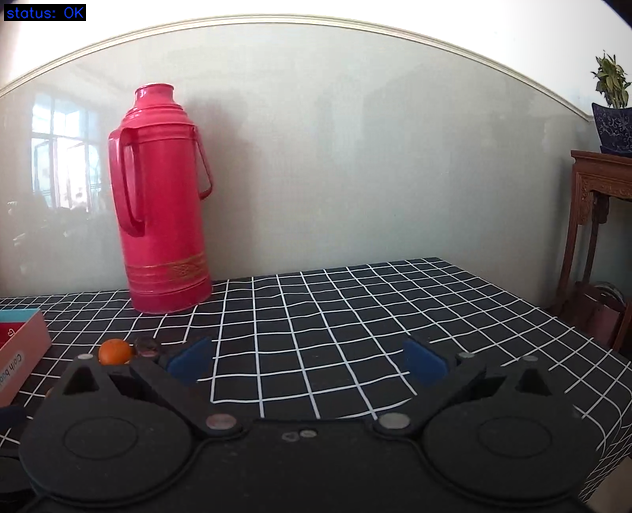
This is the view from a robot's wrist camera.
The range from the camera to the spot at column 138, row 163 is 34.3 cm.
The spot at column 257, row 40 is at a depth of 45.6 cm.
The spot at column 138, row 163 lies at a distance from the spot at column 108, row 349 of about 25.2 cm.
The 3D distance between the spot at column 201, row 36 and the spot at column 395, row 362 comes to 66.7 cm.
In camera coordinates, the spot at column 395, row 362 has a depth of 29.8 cm.
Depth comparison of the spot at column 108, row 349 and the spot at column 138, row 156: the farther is the spot at column 138, row 156.
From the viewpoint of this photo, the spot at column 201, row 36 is 42.9 cm away.
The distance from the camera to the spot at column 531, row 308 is 36.5 cm.
